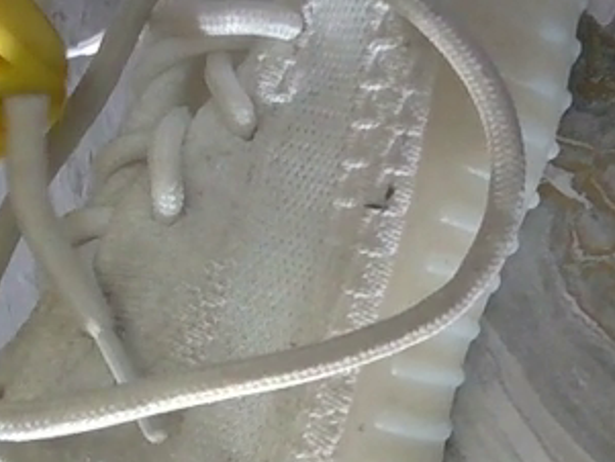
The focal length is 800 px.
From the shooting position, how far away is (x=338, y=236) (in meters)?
0.125

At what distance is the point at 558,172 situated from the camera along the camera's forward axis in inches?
5.12

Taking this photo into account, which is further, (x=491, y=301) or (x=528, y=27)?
(x=491, y=301)

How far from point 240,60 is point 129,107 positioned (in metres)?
0.022

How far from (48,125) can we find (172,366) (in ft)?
0.137

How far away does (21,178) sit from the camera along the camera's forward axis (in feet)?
0.400

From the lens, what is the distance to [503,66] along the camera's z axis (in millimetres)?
117

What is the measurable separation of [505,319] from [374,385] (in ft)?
0.096

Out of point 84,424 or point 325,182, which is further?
point 325,182

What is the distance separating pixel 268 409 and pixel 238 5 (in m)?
0.065

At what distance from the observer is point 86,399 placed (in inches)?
4.22

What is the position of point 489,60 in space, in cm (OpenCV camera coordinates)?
(2.6, -2.5, 11.5)

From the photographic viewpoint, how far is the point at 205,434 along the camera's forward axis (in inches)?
4.93

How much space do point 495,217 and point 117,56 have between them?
2.74 inches

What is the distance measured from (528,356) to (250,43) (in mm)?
69

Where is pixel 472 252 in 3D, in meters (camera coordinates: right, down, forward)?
(0.024, 0.003, 0.114)

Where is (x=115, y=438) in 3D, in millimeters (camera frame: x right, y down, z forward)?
(-27, 30, 117)

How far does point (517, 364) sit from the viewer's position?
13.1cm

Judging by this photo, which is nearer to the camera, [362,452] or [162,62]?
[362,452]

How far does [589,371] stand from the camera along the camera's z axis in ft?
0.395

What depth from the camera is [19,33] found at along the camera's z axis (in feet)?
0.401
